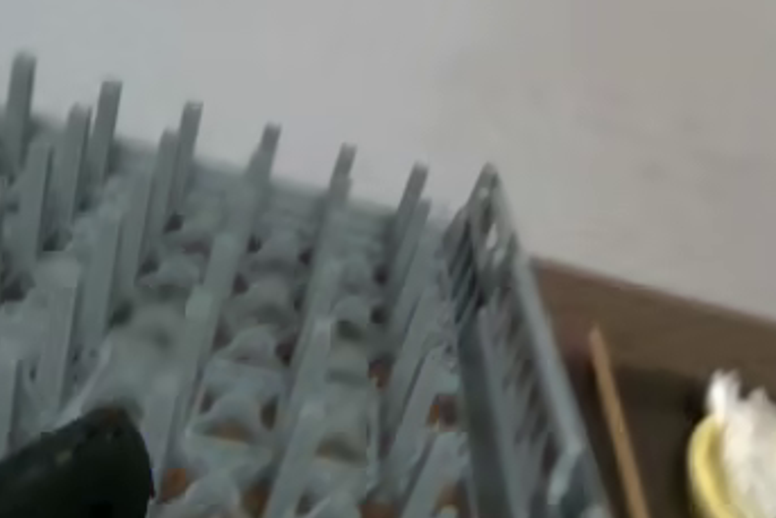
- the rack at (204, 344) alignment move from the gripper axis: 0.147 m left, 0.174 m down
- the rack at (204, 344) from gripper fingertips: 0.333 m
